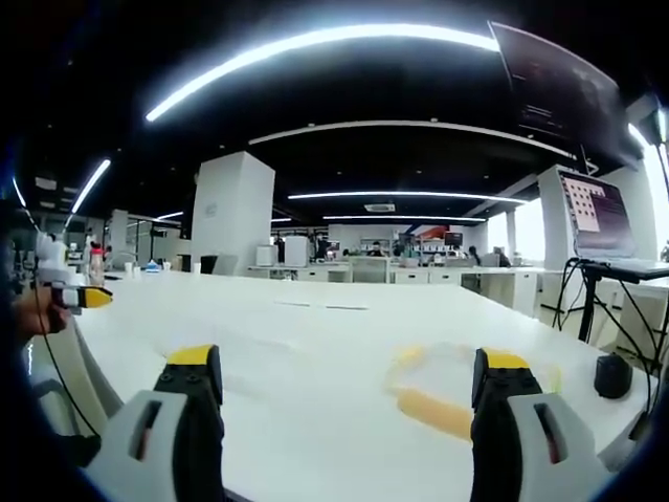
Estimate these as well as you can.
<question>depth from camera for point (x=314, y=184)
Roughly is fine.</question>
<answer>489 cm</answer>
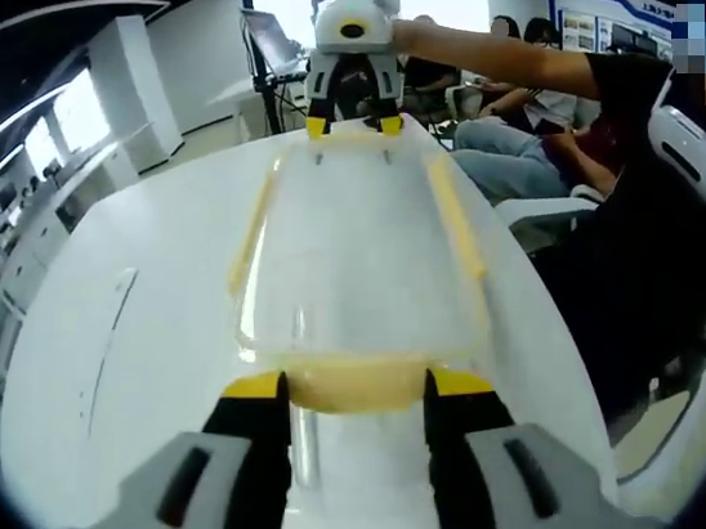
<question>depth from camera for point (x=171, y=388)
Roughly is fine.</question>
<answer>21 cm</answer>
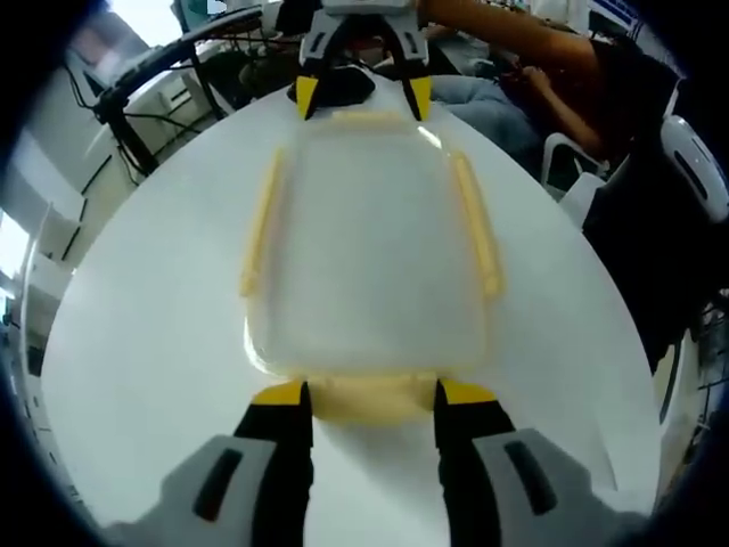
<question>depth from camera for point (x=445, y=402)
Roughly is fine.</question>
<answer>8 cm</answer>
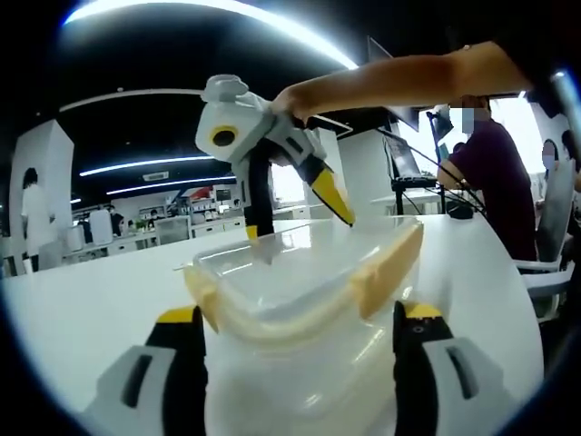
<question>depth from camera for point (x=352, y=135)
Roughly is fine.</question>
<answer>501 cm</answer>
